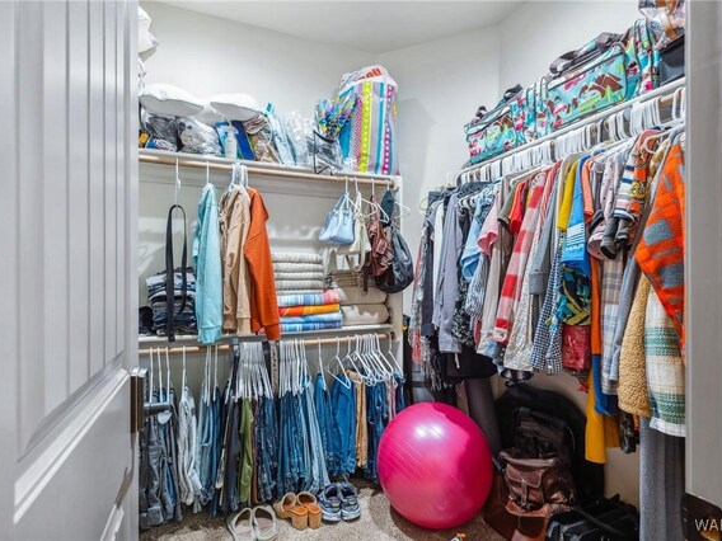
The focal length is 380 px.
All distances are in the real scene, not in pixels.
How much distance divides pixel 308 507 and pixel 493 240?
1667mm

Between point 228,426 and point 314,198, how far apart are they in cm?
153

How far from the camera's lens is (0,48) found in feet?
0.93

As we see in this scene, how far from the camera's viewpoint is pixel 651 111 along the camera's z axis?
4.33 feet

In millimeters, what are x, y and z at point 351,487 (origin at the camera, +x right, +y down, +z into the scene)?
(-56, 1264, 2225)

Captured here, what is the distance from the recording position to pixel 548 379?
81.1 inches

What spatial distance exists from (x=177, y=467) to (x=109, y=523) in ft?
5.12

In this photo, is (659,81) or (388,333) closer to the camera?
(659,81)

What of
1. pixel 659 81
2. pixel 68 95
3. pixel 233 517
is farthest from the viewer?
pixel 233 517

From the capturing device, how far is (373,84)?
98.9 inches

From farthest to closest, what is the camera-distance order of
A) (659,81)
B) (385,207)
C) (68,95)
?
(385,207)
(659,81)
(68,95)

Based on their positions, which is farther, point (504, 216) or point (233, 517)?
point (233, 517)

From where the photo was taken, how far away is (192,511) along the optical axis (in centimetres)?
209

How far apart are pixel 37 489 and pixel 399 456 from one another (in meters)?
1.73

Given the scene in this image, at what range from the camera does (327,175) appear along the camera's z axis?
241 centimetres

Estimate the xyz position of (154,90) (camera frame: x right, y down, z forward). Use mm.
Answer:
(-977, -851, 1799)

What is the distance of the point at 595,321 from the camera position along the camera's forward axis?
1218 millimetres

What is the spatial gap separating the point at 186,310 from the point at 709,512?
6.82 ft

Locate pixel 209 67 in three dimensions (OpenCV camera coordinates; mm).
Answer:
(-994, -1328, 2490)

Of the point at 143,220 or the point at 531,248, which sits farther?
the point at 143,220

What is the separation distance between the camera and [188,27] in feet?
7.96

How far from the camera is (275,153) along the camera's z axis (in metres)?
2.29

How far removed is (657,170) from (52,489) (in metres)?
1.40
